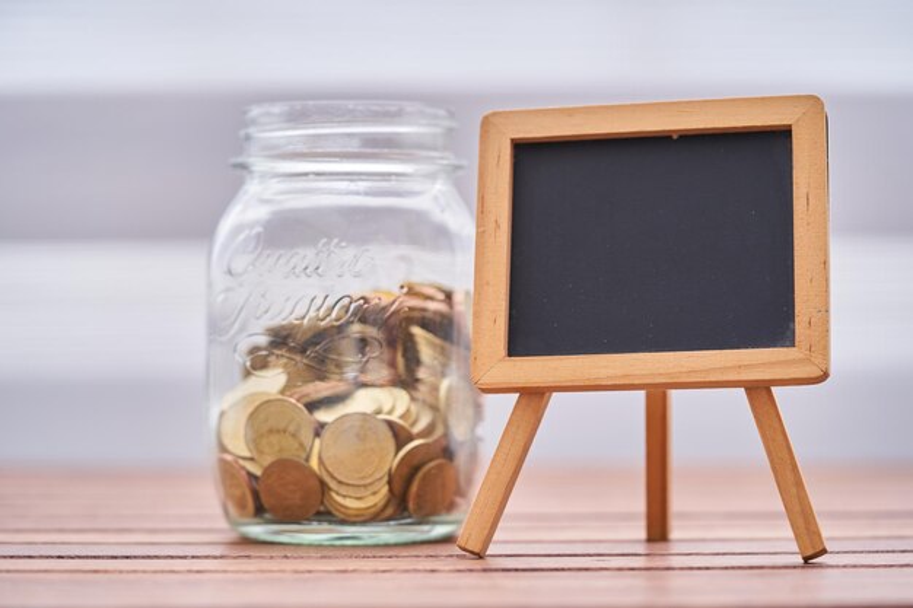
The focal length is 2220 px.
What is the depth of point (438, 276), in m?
0.74
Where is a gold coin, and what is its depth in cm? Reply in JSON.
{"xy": [358, 449], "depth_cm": 70.7}
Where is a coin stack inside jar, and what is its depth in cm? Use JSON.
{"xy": [355, 414], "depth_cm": 70.8}
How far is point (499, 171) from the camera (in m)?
0.70
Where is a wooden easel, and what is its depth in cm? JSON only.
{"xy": [636, 362], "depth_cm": 67.3}
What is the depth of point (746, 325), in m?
0.67
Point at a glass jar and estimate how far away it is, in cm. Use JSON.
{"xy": [344, 330], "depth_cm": 71.8}
